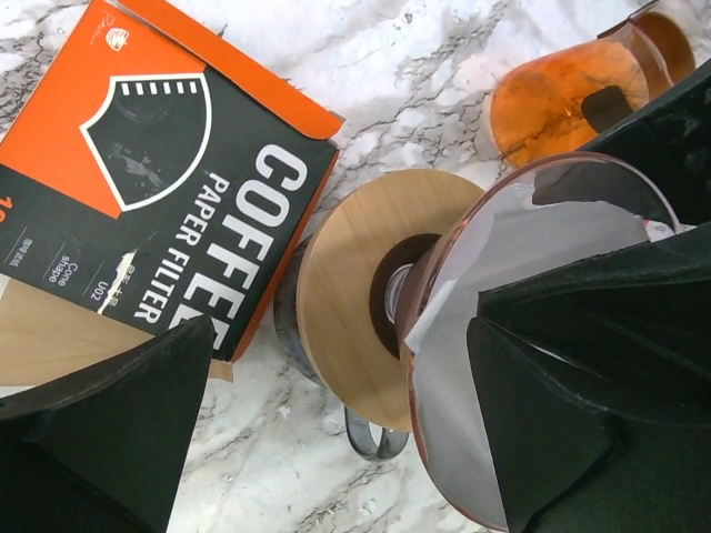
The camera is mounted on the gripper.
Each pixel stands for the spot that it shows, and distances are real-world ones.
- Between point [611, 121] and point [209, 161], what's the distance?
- 236 millimetres
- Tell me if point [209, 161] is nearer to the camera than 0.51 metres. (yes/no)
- Yes
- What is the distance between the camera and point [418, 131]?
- 318 millimetres
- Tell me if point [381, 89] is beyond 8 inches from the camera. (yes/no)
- Yes
